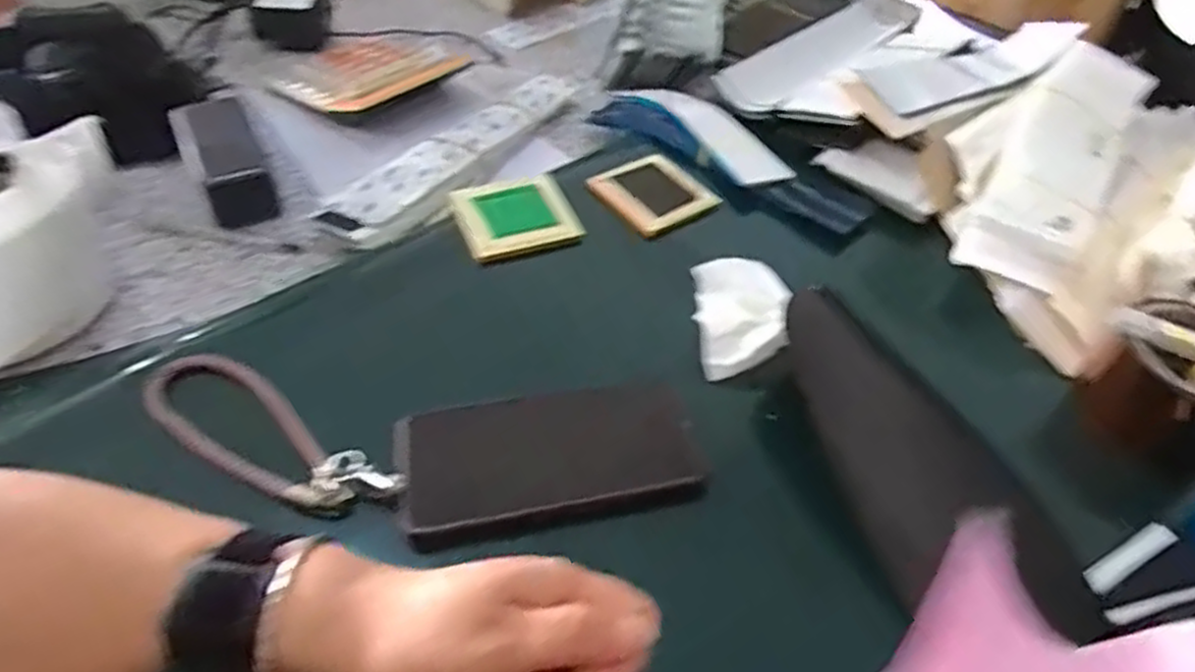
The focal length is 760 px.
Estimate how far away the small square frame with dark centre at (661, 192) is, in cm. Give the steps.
Opposite edges: (586, 181), (721, 202)
Physical span ≈ 11.5 cm
Span in pixels = √((721 - 586)² + (202 - 181)²) = 137 px
Distance from the camera = focal length × physical span / span in pixels = 760 × 11.5 / 137 = 63.8 cm
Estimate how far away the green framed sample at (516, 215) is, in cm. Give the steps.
Opposite edges: (459, 230), (571, 207)
Physical span ≈ 8.9 cm
Span in pixels = √((571 - 459)² + (230 - 207)²) = 114 px
Distance from the camera = focal length × physical span / span in pixels = 760 × 8.9 / 114 = 59.3 cm
